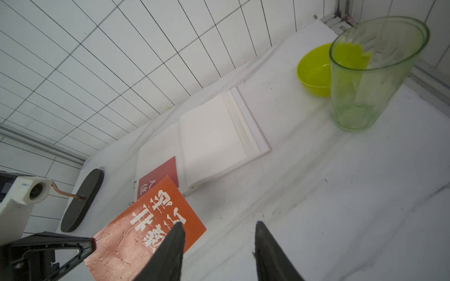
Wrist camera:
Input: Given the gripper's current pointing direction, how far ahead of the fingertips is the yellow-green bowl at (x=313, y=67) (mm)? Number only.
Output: 318
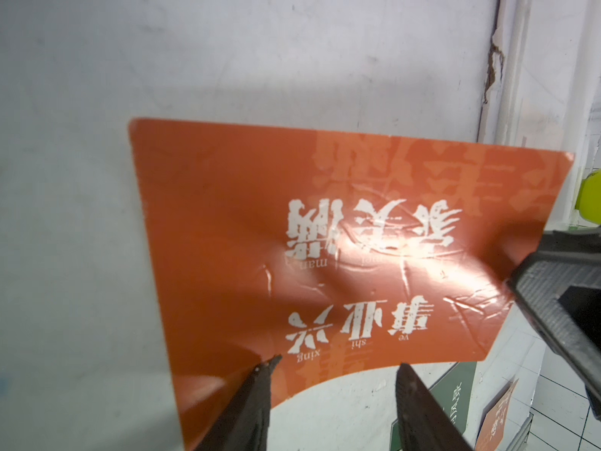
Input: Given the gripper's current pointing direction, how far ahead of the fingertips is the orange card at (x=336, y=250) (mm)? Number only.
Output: 12
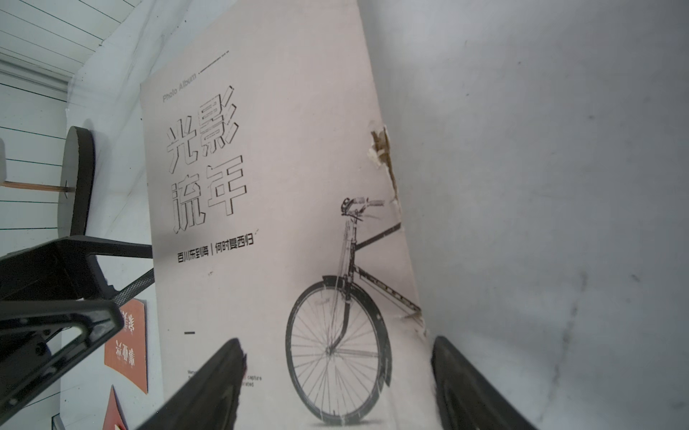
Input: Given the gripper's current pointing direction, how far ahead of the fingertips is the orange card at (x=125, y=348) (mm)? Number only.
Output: 151
